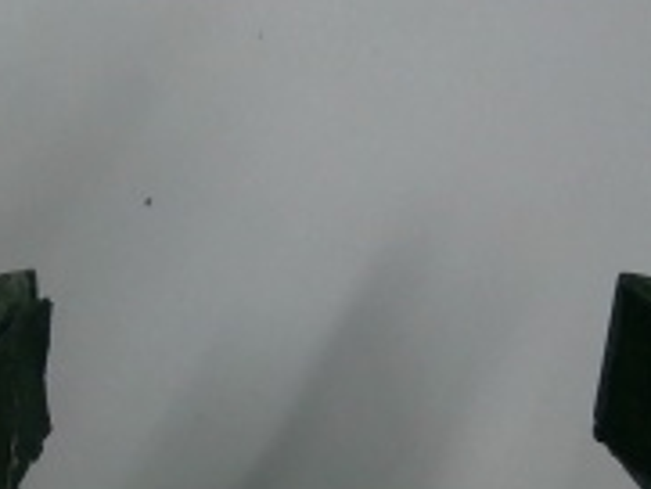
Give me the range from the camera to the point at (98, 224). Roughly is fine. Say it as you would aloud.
fifteen centimetres
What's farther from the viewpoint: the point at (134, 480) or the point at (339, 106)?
the point at (339, 106)
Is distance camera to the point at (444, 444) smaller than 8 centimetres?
nope
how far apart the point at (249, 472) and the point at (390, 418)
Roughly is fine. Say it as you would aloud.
three centimetres
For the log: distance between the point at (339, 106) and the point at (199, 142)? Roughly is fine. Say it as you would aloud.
three centimetres
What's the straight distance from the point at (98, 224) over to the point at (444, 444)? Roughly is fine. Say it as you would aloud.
eight centimetres
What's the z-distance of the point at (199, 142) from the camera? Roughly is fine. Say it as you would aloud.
sixteen centimetres
